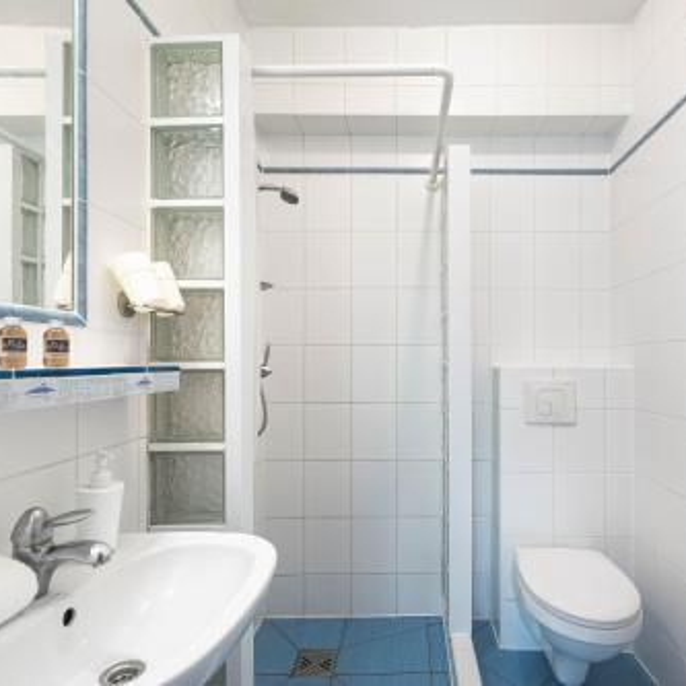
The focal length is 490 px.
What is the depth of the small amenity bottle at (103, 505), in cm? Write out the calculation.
Opposite edges: (106, 450), (96, 540)
Actual size ~ 17.0 cm
Size in the image = sqrt((106 - 96)**2 + (540 - 450)**2) = 91 px
Distance = focal length * actual size / size in the image = 490 * 17.0 / 91 = 91.5 cm
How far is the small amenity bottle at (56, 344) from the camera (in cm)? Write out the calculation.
Opposite edges: (56, 326), (56, 368)
Actual size ~ 7.4 cm
Size in the image = 368 - 326 = 42 px
Distance = focal length * actual size / size in the image = 490 * 7.4 / 42 = 86.3 cm
